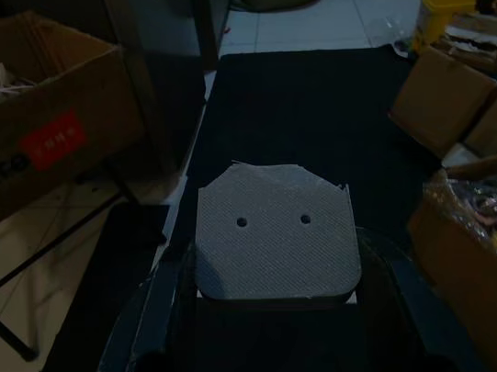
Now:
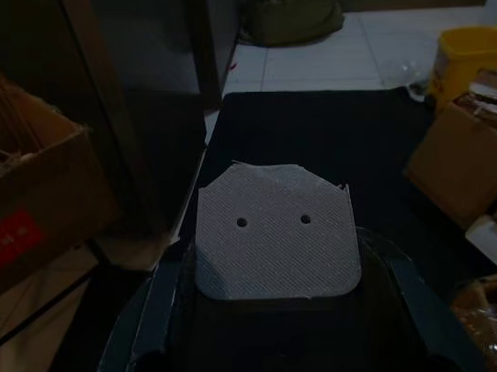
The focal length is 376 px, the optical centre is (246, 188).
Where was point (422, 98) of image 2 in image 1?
[405, 54]
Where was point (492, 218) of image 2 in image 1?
[463, 144]
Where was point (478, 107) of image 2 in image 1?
[451, 47]
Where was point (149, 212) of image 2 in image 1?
[160, 151]
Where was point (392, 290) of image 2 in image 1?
on the gripper
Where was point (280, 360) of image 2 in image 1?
hidden
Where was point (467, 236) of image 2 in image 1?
[442, 164]
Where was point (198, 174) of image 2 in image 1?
[201, 124]
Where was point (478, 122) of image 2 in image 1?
[451, 61]
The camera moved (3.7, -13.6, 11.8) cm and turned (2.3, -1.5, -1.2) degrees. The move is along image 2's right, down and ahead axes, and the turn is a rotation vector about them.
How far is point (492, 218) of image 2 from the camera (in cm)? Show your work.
Match in image 1: (463, 144)
Lens distortion: small
Without the rotation = (463, 144) rotated by (-2.3, 1.5, 1.2) degrees = (476, 163)
Parallax in y = 163 - 218 = -55 px
Pixels from centre = 163 - 188 = -25 px
Depth = (focal length * move down - pixels from centre * move ahead) / parallax = (376 * (-13.6) - (-25) * 11.8) / (-55) = (-5113.6 - (-295)) / (-55) = -4818.6 / (-55) = 87.6 cm
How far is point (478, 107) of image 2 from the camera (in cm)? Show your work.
Match in image 1: (451, 47)
Lens distortion: small
Without the rotation = (451, 47) rotated by (-2.3, 1.5, 1.2) degrees = (464, 66)
Parallax in y = 66 - 107 = -41 px
Pixels from centre = 66 - 188 = -122 px
Depth = (focal length * move down - pixels from centre * move ahead) / parallax = (376 * (-13.6) - (-122) * 11.8) / (-41) = (-5113.6 - (-1439.6)) / (-41) = -3674 / (-41) = 89.6 cm
